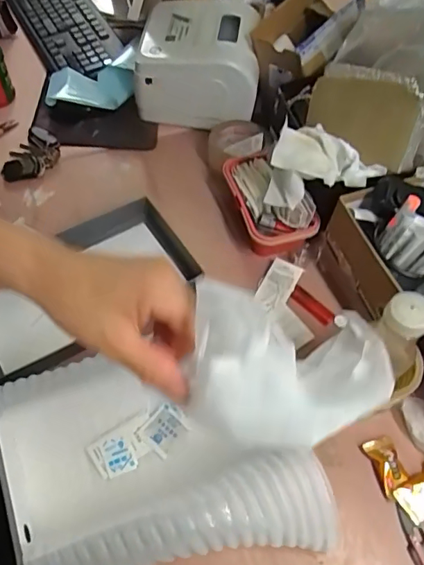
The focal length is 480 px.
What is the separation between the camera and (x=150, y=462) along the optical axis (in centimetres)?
53.3

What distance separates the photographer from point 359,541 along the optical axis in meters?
0.517

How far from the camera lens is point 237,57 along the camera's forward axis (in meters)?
0.727

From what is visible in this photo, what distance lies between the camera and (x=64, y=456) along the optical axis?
514 millimetres

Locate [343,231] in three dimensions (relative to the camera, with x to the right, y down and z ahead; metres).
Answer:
(0.170, -0.066, 0.650)

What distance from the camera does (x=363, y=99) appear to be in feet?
2.226

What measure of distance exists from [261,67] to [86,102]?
0.292 m

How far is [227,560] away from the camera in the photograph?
0.499 m

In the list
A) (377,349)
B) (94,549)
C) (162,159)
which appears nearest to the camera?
(94,549)

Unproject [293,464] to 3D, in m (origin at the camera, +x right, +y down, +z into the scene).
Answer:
(0.075, 0.172, 0.451)

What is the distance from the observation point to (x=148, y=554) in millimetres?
411

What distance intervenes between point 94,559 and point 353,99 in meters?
0.642

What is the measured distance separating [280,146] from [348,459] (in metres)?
0.395

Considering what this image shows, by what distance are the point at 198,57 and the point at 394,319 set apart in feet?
1.583

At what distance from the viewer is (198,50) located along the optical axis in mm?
725

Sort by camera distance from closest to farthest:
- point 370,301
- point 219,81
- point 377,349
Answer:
point 377,349
point 370,301
point 219,81

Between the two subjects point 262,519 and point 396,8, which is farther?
point 396,8

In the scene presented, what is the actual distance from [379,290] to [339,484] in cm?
23.6

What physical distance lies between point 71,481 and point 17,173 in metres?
0.480

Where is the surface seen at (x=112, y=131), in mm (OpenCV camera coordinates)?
(-170, -254, 807)

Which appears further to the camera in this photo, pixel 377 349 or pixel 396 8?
pixel 396 8

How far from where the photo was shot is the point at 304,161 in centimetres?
62.5
